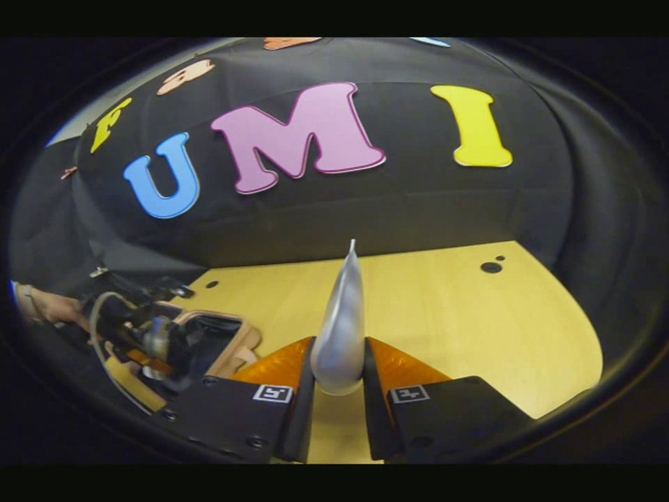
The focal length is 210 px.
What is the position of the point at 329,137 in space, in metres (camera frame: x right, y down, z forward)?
(-0.012, -0.299, 0.413)

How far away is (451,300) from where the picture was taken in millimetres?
377

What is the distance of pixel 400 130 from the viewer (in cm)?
38.3

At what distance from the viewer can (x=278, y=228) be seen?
1.953 ft

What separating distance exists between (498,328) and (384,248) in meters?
0.404

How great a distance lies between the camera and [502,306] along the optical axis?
0.308m

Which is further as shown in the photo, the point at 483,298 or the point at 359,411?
the point at 483,298

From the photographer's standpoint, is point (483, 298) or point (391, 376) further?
point (483, 298)

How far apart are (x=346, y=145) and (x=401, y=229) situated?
11.46 inches

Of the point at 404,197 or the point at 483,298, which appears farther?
the point at 404,197

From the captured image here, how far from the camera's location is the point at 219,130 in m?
0.394

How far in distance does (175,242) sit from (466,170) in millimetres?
991

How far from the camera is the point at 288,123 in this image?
39.3 cm

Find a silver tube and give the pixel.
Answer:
(343, 321)

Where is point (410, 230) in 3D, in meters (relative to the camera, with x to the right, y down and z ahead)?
(0.207, -0.067, 0.553)

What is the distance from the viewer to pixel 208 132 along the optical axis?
15.50 inches

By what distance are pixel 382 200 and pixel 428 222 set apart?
0.479ft

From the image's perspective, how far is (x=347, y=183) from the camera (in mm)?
489
